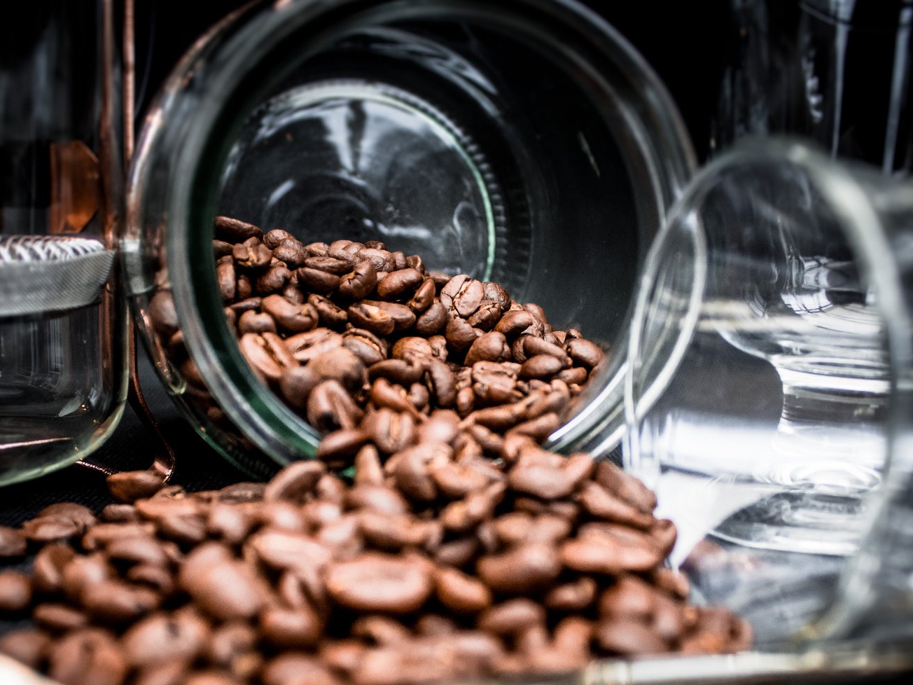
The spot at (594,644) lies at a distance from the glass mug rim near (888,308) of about 0.071 metres.
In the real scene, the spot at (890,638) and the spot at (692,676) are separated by 0.035 metres, point to point.
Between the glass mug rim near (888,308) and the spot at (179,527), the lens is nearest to the glass mug rim near (888,308).
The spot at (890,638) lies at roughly 0.212 metres from the camera.
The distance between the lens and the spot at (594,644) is 0.218 metres.
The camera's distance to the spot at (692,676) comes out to 0.201 metres.
